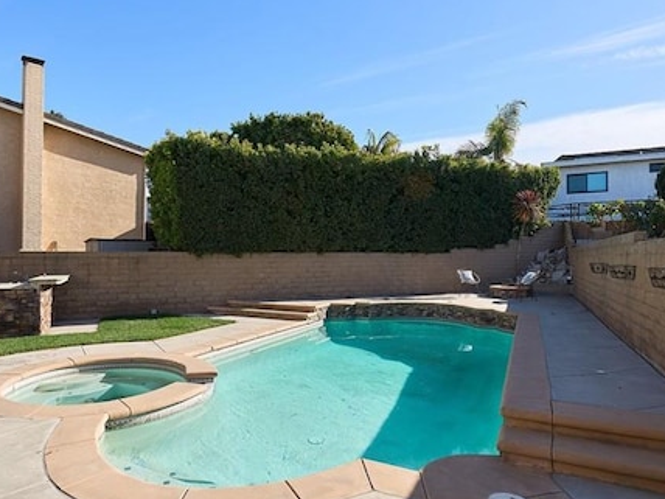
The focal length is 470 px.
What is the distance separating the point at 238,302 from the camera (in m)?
14.0

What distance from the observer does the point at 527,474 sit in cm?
363

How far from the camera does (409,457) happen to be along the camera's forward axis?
5068 millimetres

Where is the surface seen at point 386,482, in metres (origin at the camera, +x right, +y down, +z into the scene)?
(0.37, 1.67, 3.37)

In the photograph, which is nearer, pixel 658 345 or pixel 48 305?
pixel 658 345

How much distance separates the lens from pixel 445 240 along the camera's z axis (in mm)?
18243

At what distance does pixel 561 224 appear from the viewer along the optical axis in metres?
20.2

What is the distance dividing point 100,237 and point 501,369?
14.8 meters

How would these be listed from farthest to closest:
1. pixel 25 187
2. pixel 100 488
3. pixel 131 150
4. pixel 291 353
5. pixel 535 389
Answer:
1. pixel 131 150
2. pixel 25 187
3. pixel 291 353
4. pixel 535 389
5. pixel 100 488

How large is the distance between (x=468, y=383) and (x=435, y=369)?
92 centimetres

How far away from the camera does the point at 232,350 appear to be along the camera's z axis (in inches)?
347

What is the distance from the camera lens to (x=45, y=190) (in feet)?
50.7

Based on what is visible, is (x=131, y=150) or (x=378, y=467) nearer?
(x=378, y=467)

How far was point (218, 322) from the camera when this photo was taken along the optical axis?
1106 centimetres

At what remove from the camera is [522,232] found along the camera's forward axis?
1955cm

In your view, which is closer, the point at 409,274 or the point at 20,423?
the point at 20,423

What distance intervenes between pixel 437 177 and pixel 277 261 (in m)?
7.23

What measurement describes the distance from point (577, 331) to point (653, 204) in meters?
8.75

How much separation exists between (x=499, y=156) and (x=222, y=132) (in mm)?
16867

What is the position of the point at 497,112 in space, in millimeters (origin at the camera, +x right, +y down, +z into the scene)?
(9024, -7526, 26308)

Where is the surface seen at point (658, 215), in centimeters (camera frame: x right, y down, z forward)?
(899, -95, 1357)

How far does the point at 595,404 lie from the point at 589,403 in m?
0.06

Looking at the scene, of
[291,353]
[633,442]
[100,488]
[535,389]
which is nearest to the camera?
[100,488]
